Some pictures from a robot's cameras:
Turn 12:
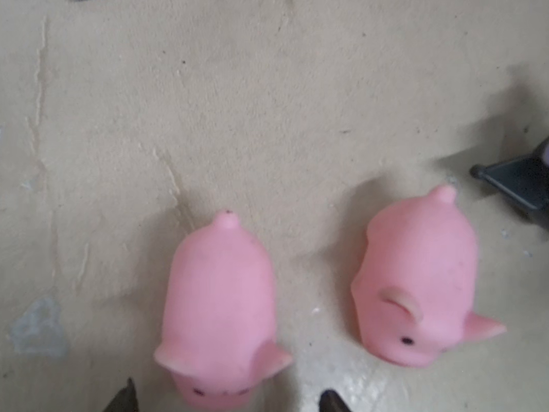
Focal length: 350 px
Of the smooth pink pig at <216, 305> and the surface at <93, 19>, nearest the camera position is the smooth pink pig at <216, 305>.
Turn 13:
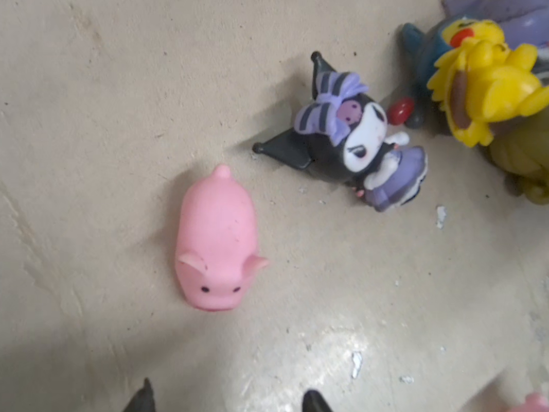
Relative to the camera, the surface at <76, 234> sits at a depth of 126 mm.
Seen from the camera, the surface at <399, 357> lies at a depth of 159 mm.
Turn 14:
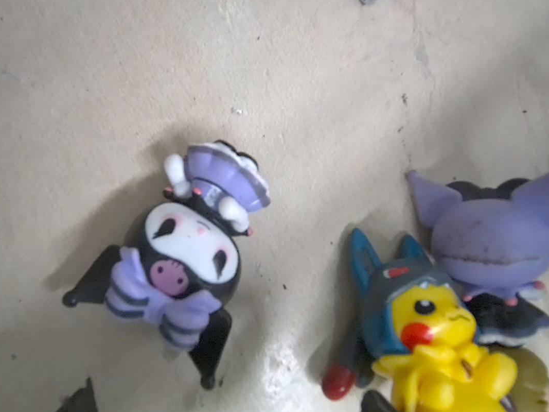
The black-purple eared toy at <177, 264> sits 91 mm from the camera.
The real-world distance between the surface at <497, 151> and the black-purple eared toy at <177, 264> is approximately 159 mm.
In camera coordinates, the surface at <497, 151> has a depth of 177 mm.
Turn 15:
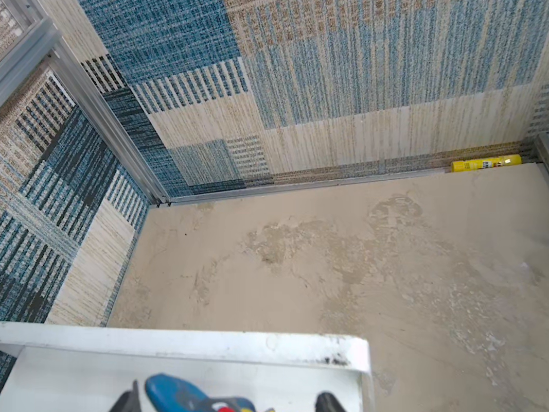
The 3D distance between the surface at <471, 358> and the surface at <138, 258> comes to 564 mm.
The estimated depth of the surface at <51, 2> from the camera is 489 mm.
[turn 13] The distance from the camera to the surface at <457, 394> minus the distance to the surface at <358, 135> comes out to 26 mm.
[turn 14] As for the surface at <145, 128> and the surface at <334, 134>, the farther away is the surface at <334, 134>.
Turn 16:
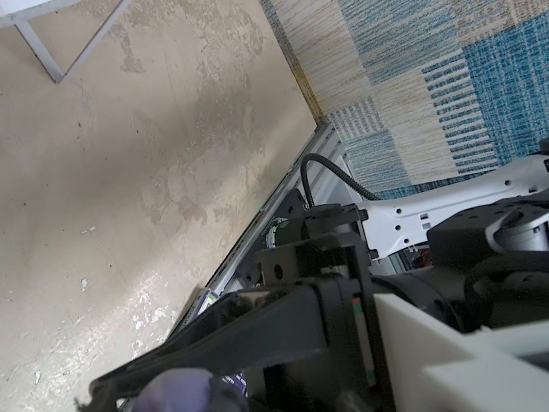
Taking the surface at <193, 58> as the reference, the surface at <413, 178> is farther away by 272 mm.
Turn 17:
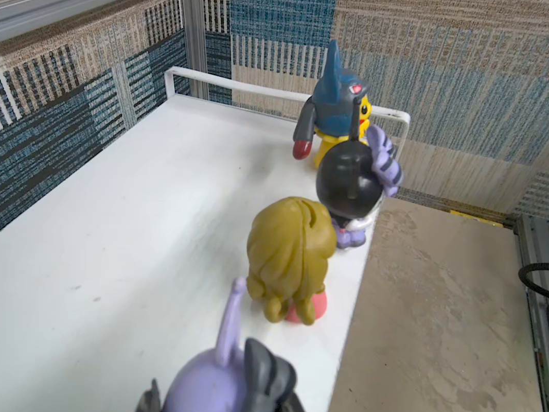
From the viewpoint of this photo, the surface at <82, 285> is 163 mm away.
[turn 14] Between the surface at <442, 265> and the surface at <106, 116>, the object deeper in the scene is the surface at <442, 265>.
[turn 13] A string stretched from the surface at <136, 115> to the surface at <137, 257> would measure 57 mm.
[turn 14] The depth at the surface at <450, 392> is 106 mm.
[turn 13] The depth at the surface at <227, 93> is 159 mm.
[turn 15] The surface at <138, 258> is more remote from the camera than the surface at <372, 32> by 164 mm.
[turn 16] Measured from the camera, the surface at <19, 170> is 283 mm away.
